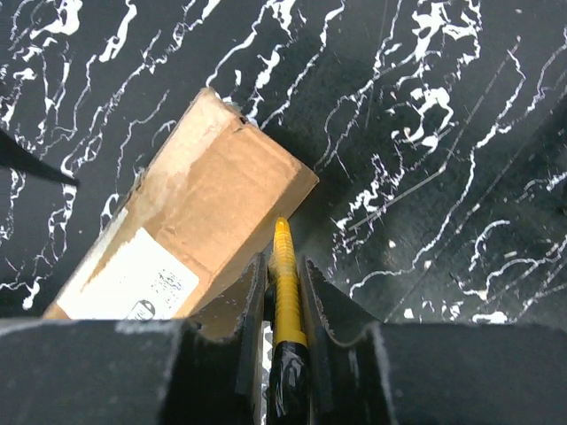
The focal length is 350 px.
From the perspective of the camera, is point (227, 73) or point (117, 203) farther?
point (117, 203)

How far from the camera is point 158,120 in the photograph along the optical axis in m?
0.275

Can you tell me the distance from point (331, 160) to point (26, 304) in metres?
0.292

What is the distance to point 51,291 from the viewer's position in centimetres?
29.7

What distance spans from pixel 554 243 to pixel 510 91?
0.102m

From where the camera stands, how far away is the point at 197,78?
0.268 m

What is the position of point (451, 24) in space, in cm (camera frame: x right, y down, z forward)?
(11.0, -12.9, 23.1)

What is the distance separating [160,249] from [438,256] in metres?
0.177

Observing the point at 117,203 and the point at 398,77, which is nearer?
the point at 398,77

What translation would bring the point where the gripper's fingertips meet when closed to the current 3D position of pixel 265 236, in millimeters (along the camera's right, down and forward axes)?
(-11, -7, 56)

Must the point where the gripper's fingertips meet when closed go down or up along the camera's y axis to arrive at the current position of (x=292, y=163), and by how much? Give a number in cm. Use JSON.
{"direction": "up", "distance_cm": 4.6}

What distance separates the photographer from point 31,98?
0.300 metres

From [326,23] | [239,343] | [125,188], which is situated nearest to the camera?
[239,343]

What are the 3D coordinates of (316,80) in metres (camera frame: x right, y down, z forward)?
(0.021, -0.098, 0.249)

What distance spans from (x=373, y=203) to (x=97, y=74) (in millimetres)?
248

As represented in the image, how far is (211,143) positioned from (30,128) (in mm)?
221

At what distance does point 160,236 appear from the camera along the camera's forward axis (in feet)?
0.630

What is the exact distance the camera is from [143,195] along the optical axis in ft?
0.644

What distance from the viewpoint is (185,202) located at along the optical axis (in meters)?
0.188

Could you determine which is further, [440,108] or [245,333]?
[440,108]

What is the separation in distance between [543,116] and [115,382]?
0.894ft

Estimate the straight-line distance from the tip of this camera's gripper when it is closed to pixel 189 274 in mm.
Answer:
67

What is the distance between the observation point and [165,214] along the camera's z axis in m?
0.191

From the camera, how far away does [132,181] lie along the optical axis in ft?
0.919

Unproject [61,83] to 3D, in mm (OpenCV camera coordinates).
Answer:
(-193, -113, 294)

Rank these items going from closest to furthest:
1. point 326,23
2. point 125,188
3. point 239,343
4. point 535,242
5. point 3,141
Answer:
point 239,343, point 3,141, point 535,242, point 326,23, point 125,188

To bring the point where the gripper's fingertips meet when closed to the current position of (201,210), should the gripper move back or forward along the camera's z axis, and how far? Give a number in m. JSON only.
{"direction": "forward", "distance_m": 0.037}
